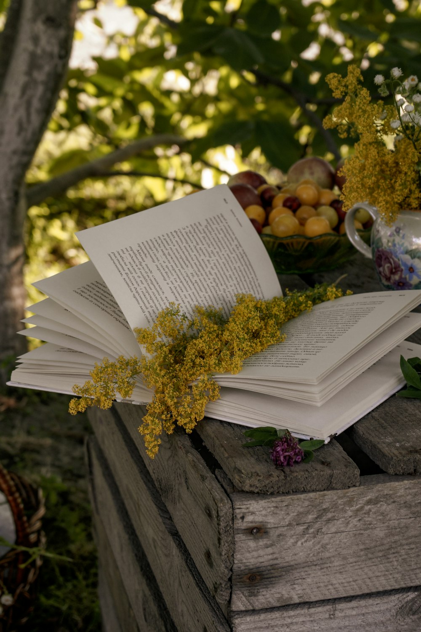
The plum seen at column 312, row 171: how long?
[A] 14.7 cm
[B] 3.7 cm
[C] 9.2 cm
[D] 5.8 cm
D
please estimate depth for the white book page seen at column 181, row 256
[A] 35.2 cm
[B] 68.7 cm
B
